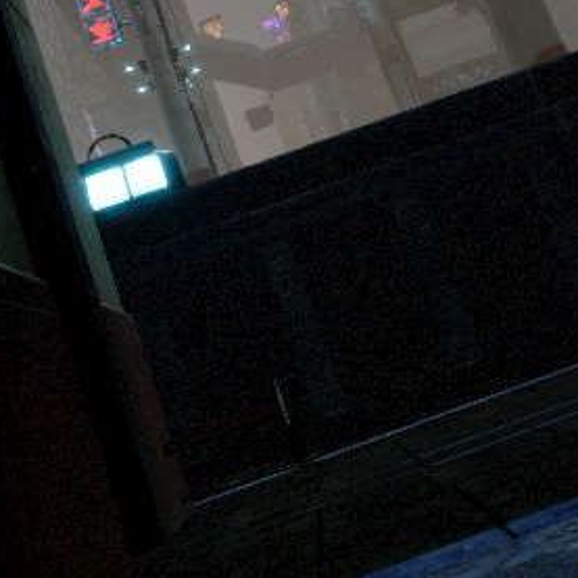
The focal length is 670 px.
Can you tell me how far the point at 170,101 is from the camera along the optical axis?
739 inches

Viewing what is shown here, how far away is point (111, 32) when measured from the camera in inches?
778

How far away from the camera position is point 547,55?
18.4 meters

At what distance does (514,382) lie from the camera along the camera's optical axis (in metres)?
4.18

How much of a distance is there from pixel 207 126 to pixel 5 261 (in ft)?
111

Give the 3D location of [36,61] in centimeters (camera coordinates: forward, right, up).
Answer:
(376, -140, 126)

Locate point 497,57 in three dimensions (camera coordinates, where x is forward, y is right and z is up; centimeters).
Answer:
(3598, 1137, 1256)

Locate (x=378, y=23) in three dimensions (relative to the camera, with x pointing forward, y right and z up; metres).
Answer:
(35.48, 4.84, 14.10)

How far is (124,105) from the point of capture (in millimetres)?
58361

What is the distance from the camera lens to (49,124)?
355cm

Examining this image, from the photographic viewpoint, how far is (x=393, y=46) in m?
35.2

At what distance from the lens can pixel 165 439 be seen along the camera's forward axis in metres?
3.48

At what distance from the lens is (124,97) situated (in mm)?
57262
